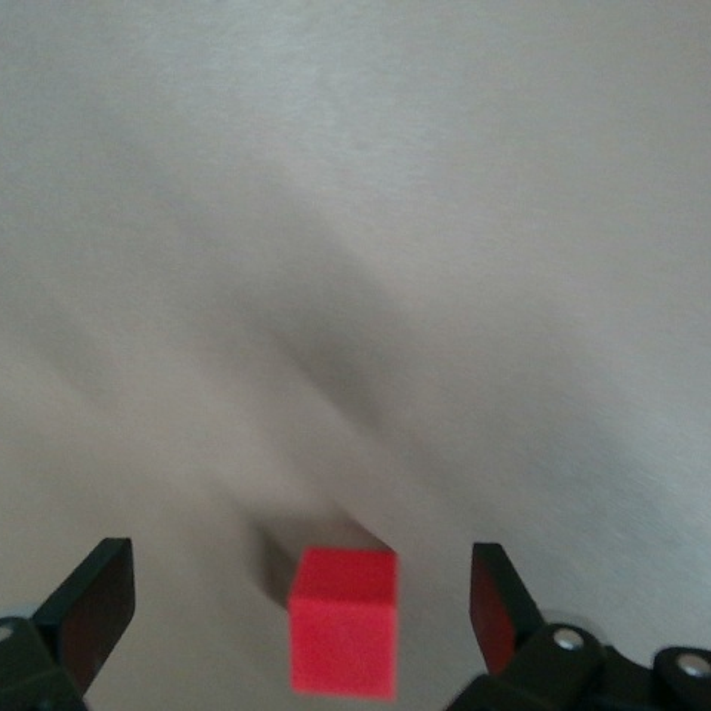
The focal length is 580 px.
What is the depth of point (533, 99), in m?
0.169
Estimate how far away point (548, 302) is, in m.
0.178
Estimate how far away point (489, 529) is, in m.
0.194
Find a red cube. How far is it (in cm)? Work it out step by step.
Pixel: (342, 599)
Endpoints: (290, 621), (396, 625)
Span in the image = √((396 − 290)² + (625 − 621)²) = 106 px
Physical span ≈ 3.2 cm
Depth = focal length × physical span / span in the image = 580 × 3.2 / 106 = 17.5 cm
